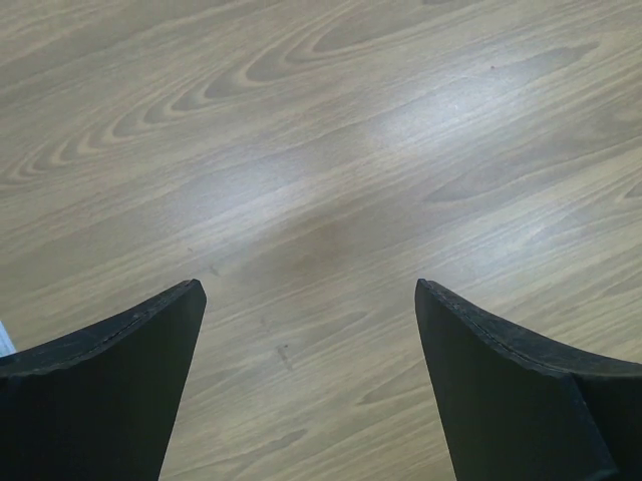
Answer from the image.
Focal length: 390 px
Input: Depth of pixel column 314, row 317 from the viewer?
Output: About 326 millimetres from the camera.
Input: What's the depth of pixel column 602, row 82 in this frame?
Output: That's 324 millimetres.
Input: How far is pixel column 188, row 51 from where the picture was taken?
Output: Estimated at 300 millimetres.
